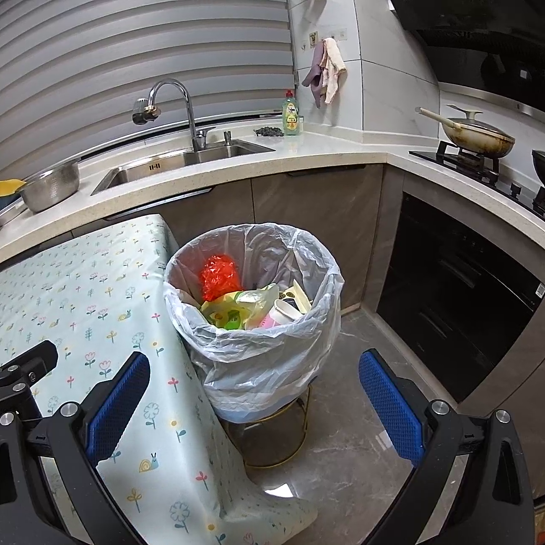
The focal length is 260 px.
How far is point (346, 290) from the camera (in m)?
1.105
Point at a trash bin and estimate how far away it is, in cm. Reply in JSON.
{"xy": [254, 371], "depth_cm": 30.4}
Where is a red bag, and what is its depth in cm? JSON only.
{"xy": [219, 277], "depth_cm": 41.3}
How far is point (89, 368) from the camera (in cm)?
24.3
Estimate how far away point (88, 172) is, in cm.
91.1
